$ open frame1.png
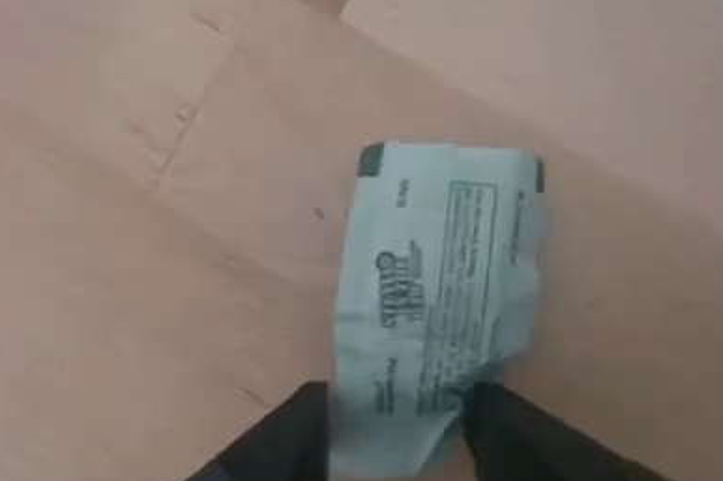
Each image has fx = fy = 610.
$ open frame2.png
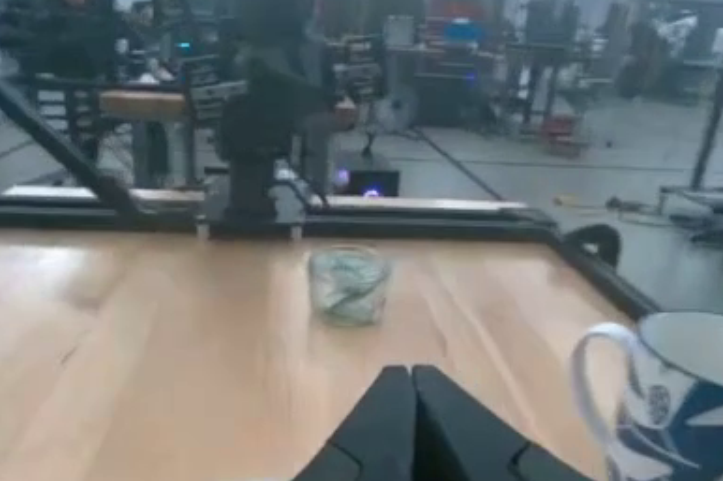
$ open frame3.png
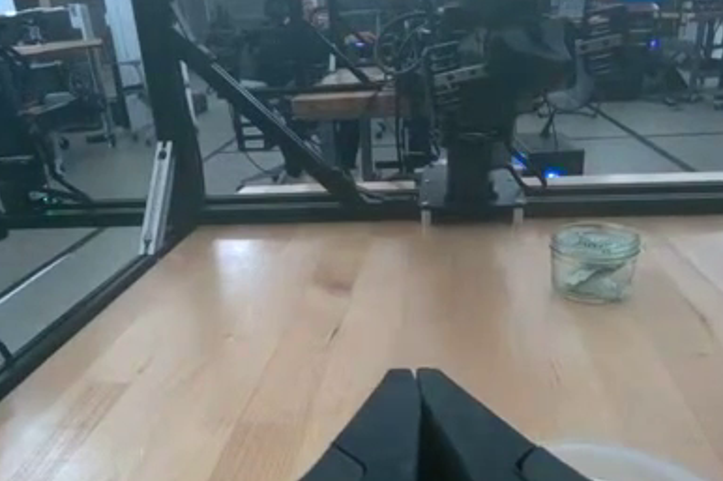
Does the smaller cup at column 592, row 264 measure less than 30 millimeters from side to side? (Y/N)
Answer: N
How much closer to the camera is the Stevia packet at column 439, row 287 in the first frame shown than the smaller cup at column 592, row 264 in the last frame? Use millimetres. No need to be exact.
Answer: 407
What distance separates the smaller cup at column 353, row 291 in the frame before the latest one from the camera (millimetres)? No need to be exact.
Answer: 512
